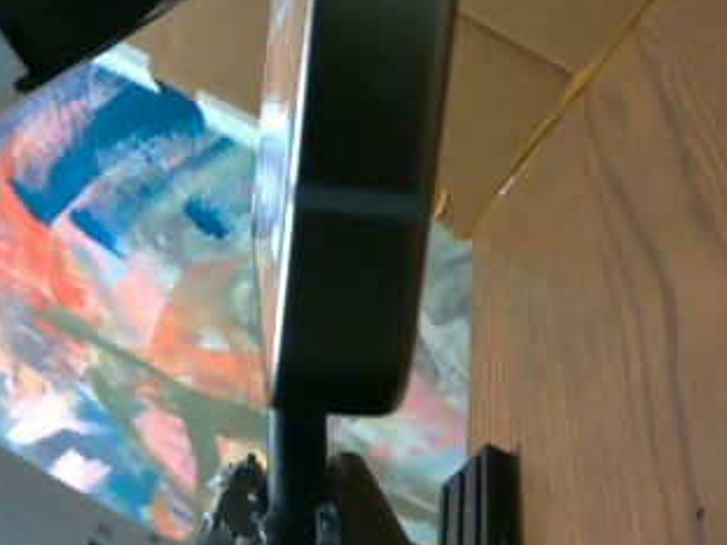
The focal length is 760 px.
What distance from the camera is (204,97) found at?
82.1cm

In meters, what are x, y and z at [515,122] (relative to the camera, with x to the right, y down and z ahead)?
(0.149, -0.150, 0.771)

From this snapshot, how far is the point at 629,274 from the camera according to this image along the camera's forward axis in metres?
0.501

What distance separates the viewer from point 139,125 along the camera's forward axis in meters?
0.874

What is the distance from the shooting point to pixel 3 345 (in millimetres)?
1125

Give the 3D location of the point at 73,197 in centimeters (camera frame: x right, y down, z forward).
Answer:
(-37.7, -9.7, 95.0)

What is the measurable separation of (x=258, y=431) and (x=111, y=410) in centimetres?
24.1

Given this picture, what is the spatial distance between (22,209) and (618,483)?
83.4 cm

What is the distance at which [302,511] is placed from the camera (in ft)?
0.254

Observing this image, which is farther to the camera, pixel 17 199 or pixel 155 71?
pixel 17 199

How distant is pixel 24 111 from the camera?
88.7cm

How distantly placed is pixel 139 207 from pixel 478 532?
24.59 inches

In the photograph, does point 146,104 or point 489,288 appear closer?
point 489,288

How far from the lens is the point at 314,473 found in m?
0.078

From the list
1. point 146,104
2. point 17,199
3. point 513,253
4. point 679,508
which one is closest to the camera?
point 679,508

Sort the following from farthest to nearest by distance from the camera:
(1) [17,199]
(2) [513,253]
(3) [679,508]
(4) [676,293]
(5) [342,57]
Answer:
(1) [17,199] → (2) [513,253] → (4) [676,293] → (3) [679,508] → (5) [342,57]

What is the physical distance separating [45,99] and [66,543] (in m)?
0.689

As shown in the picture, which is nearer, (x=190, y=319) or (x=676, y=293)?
(x=676, y=293)

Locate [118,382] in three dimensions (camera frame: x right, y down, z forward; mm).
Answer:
(-373, 167, 1126)

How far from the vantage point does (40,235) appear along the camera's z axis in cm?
99.3

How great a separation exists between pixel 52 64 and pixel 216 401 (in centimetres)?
95.2

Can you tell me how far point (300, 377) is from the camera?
0.065m

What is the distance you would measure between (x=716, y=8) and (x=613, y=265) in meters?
0.205
